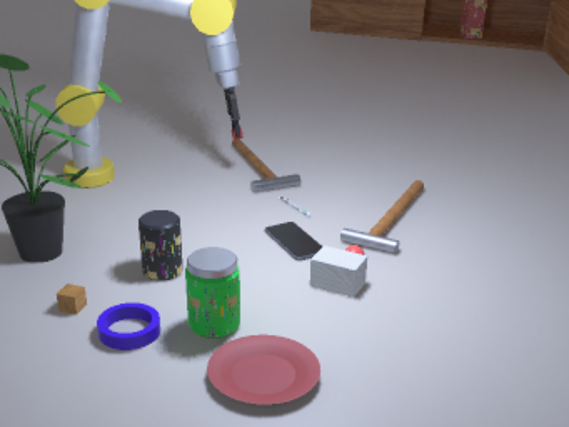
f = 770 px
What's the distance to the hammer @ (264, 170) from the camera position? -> 1.77 m.
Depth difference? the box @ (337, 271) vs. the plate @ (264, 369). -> 0.19 m.
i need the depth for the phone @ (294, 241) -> 1.50 m.
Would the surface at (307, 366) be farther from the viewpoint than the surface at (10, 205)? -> Nope.
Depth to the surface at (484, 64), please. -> 2.67 m.
